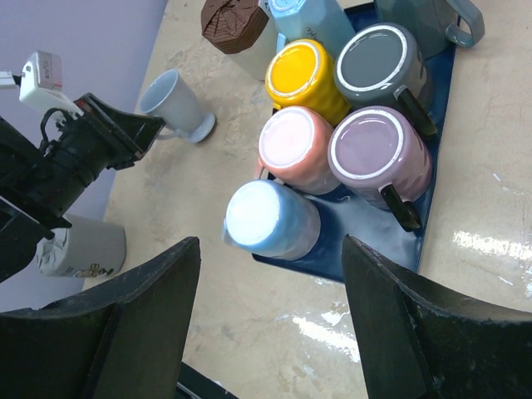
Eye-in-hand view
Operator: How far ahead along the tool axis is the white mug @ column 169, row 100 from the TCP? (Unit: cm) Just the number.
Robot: 33.9
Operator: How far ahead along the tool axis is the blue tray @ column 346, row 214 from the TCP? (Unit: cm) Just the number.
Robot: 16.2
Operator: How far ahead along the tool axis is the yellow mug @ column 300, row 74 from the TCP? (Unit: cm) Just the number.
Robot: 26.9
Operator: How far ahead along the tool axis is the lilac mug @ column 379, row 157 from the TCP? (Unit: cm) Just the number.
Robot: 14.1
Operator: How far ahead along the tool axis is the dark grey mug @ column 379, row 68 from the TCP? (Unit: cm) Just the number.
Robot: 22.0
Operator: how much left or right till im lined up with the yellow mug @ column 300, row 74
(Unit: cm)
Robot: right: 3.3
